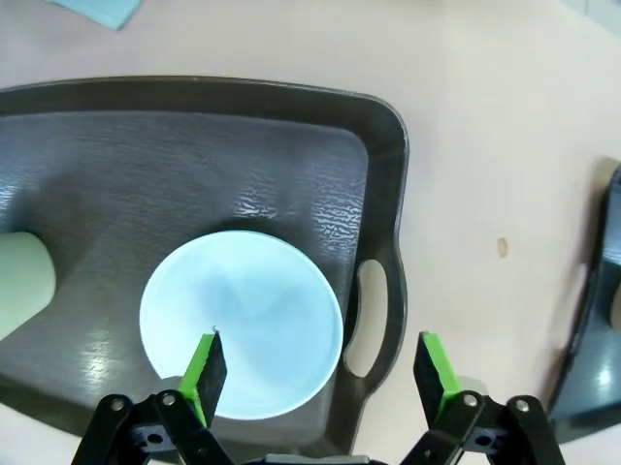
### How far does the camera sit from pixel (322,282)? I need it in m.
About 0.185 m.

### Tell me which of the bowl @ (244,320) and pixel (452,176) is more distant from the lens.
It would be pixel (452,176).

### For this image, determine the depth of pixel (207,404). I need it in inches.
4.3 in or so.

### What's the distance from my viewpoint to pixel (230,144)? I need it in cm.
About 22.0 cm.

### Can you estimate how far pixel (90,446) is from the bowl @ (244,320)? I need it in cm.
It's about 12.8 cm.

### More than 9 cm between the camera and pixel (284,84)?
Yes.

